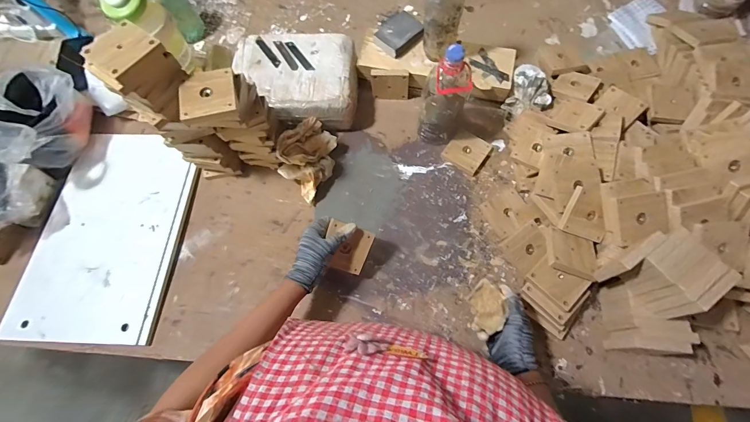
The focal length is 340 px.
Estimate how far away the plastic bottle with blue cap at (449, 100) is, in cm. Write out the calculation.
Edge pixels: (463, 46), (423, 141)
Real span ≈ 20.3 cm
Span in the image = √((463 − 423)² + (141 − 46)²) = 103 px
Depth = focal length × real span / span in the image = 340 × 20.3 / 103 = 67.0 cm
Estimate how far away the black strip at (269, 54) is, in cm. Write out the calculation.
Edge pixels: (257, 38), (279, 66)
Real span ≈ 7.9 cm
Span in the image = √((279 − 257)² + (66 − 38)²) = 36 px
Depth = focal length × real span / span in the image = 340 × 7.9 / 36 = 74.6 cm
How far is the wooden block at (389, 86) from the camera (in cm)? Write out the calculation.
Edge pixels: (370, 84), (409, 84)
Real span ≈ 8.8 cm
Span in the image = 409 − 370 = 39 px
Depth = focal length × real span / span in the image = 340 × 8.8 / 39 = 76.7 cm
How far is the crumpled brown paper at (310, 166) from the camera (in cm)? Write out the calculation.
Edge pixels: (283, 131), (329, 177)
Real span ≈ 13.7 cm
Span in the image = √((329 − 283)² + (177 − 131)²) = 65 px
Depth = focal length × real span / span in the image = 340 × 13.7 / 65 = 71.7 cm
